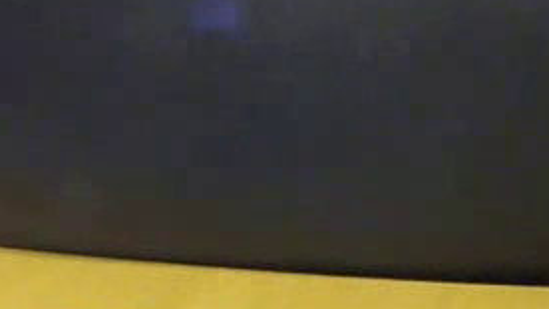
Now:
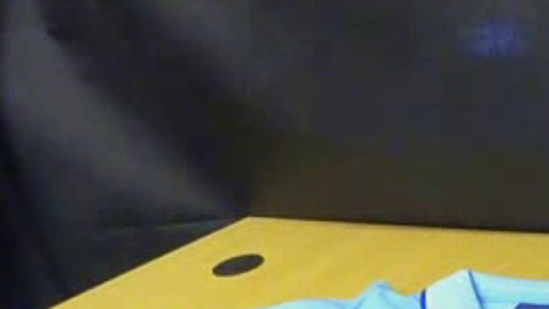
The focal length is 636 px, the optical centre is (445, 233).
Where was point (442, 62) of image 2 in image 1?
[36, 81]
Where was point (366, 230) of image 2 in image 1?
out of view
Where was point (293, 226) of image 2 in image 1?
out of view
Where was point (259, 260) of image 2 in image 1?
out of view
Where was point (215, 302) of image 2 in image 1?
out of view
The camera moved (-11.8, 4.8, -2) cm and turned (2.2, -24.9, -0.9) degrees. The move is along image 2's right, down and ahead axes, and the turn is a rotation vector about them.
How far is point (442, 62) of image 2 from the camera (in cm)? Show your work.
Match in image 1: (36, 81)
Lens distortion: too large to triangulate
Depth by eye ≈ 55.7 cm
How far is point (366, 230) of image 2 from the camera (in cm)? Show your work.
Match in image 1: out of view, so can't triangulate
Depth by eye ≈ 69.2 cm
